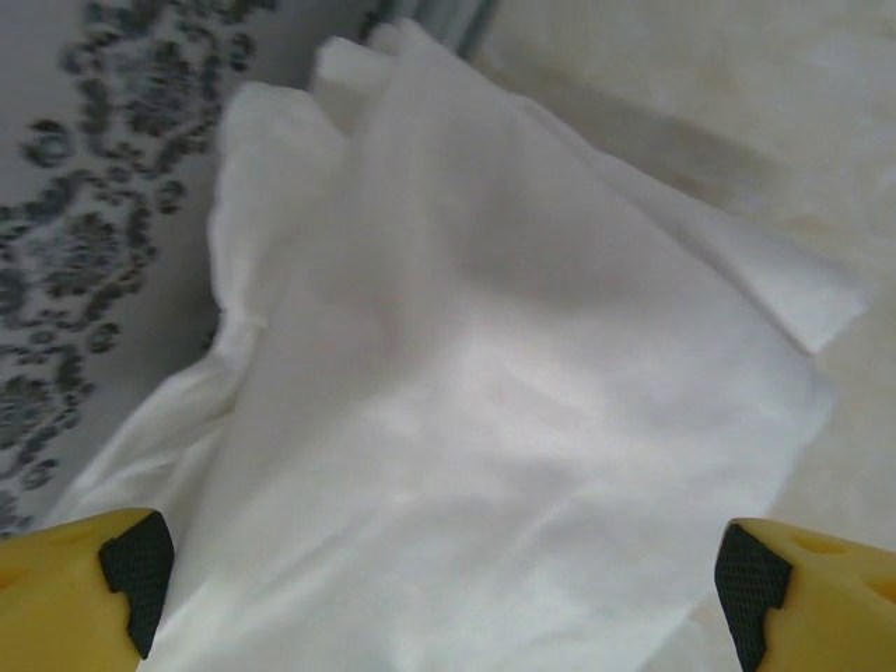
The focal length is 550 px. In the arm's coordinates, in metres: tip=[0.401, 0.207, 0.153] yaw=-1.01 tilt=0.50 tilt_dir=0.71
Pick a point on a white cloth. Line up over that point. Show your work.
White cloth: at (524, 374)
Spot straight below the gripper: (463, 466)
Error right in the image ≈ 0.018 m
Error up in the image ≈ 0.028 m
Image right, in the arm's axes = (cos(yaw), sin(yaw)) = (cos(-1.01), sin(-1.01)) = (0.532, -0.847)
Image up, in the arm's axes = (-sin(yaw), cos(yaw)) = (0.847, 0.532)
Move = error right × image right + error up × image up = 0.018 × (0.532, -0.847) + 0.028 × (0.847, 0.532) = (0.033, 0.000) m
Target = tip + move = (0.401, 0.207) + (0.033, 0.000) = (0.434, 0.207) m
Distance to move = √(0.033² + 0.000²) = 0.033 m
Lined up before the move (within 0.02 m)? 0.033 ≥ 0.02, so no
